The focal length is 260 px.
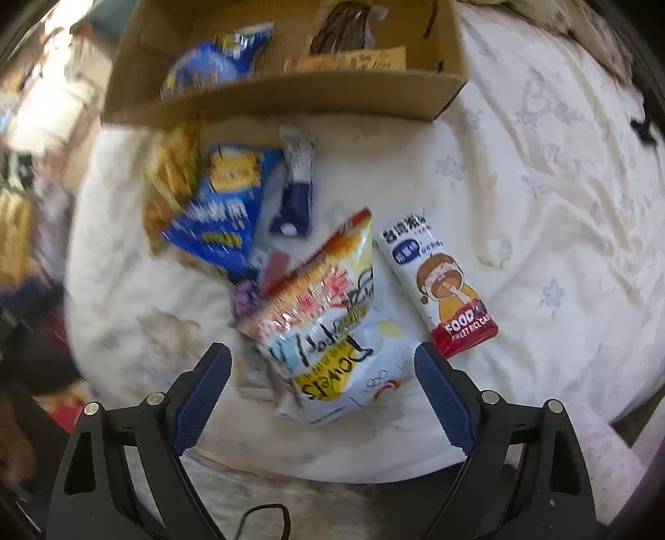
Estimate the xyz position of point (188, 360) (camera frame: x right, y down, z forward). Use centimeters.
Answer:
(-11.3, 7.1, 17.0)

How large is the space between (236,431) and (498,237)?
23.7cm

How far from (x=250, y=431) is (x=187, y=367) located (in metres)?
0.070

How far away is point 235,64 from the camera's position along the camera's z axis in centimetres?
15.4

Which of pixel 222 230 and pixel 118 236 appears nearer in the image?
pixel 222 230

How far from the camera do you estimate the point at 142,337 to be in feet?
0.585

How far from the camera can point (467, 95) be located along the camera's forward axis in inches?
6.37

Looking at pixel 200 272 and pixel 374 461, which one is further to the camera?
pixel 200 272

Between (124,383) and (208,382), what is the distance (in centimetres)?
20.3

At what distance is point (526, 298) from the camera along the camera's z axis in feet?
0.459

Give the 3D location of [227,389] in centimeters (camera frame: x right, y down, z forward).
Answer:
(-7.7, 8.8, 16.3)

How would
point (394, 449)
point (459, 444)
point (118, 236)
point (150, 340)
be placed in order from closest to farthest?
1. point (459, 444)
2. point (394, 449)
3. point (150, 340)
4. point (118, 236)

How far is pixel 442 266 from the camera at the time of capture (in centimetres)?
14.2

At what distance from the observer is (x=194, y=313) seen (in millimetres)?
176

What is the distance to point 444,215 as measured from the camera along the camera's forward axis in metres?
0.161

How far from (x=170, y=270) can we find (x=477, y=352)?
0.242m

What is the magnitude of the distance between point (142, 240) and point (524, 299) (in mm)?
323

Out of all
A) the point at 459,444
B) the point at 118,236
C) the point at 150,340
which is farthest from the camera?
the point at 118,236

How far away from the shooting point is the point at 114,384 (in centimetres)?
18.0

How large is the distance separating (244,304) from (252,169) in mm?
89

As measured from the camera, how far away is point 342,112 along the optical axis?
0.605 ft

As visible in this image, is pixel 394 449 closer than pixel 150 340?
Yes

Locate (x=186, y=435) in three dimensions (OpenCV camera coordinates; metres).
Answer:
(-0.046, 0.053, 0.059)
